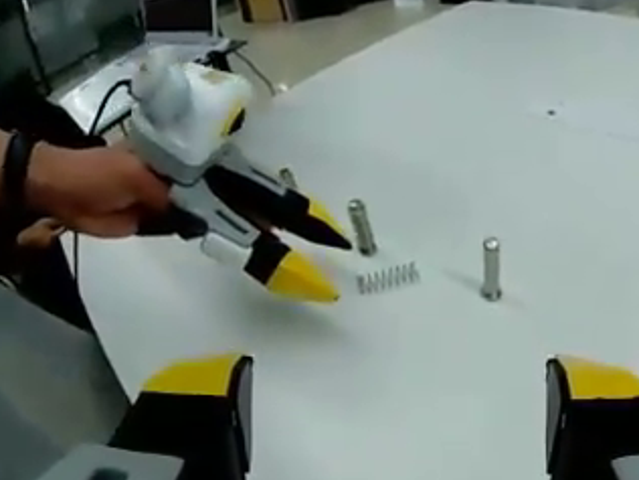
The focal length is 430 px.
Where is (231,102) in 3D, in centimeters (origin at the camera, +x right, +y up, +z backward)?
(-5.8, 8.5, -25.9)

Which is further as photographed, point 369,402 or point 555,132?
point 555,132

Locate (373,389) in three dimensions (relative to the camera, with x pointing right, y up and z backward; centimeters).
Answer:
(3.5, -10.7, -29.1)

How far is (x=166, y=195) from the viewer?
27.5 cm

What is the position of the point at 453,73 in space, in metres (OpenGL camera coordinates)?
(0.225, 0.281, -0.663)

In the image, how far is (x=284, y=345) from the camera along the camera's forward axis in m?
0.343

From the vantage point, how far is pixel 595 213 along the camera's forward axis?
0.343 metres

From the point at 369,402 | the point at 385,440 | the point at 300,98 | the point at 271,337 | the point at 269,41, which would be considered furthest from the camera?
the point at 269,41

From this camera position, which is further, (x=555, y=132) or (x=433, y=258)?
(x=555, y=132)

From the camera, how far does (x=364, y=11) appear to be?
447.2 cm

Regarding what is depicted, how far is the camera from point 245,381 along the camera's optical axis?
0.352 feet

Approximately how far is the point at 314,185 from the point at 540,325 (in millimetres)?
309

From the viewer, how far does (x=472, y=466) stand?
0.227 m

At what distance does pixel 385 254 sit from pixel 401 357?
11.3cm

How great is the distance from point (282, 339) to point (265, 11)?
531.0 cm

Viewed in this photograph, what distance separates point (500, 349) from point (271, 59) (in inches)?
153.47

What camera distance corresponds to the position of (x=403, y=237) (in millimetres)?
399

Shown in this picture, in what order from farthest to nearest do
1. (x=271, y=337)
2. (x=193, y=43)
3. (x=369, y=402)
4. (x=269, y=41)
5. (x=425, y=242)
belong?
1. (x=269, y=41)
2. (x=193, y=43)
3. (x=425, y=242)
4. (x=271, y=337)
5. (x=369, y=402)

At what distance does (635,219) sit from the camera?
0.319m

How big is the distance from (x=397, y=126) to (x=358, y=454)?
0.439 metres

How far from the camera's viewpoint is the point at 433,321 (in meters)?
0.321

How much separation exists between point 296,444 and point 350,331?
103 millimetres

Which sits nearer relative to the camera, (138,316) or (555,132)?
(138,316)
